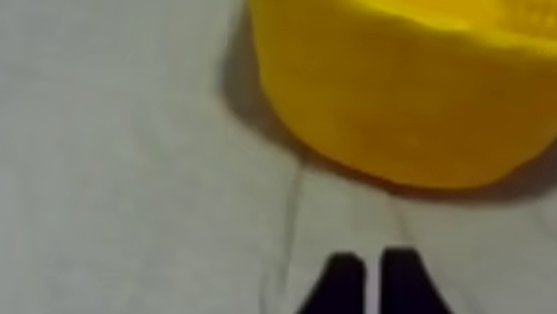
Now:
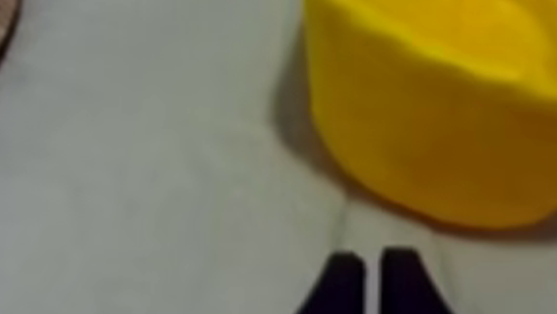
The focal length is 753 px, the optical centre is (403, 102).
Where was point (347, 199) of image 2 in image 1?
[301, 166]
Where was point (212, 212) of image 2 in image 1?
[164, 187]
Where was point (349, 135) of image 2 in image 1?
[300, 100]
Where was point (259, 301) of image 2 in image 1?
[215, 274]
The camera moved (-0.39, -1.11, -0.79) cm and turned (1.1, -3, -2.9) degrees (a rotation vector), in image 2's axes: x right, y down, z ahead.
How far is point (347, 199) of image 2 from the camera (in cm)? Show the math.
Same point in image 1: (301, 166)
Lens distortion: small
Without the rotation = (301, 166) rotated by (-1.1, 3, 2.9) degrees = (337, 176)
Parallax in y = 176 - 199 = -23 px
Pixels from centre = 176 - 102 = 74 px
Depth = (focal length × move down - pixels from centre × move ahead) / parallax = (753 × (-1.11) - 74 × (-0.79)) / (-23) = (-835.83 - (-58.46)) / (-23) = -777.37 / (-23) = 33.8 cm
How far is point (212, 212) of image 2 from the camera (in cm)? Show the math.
Same point in image 1: (164, 187)
Lens distortion: too large to triangulate
Estimated depth ≈ 32.2 cm
